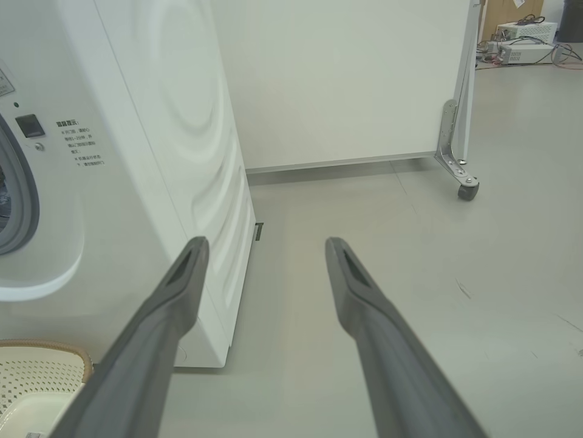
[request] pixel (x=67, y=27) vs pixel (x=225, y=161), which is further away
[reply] Pixel (x=225, y=161).
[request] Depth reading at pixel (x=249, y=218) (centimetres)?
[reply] ~85.8 cm.
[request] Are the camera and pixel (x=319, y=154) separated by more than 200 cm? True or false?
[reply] False.
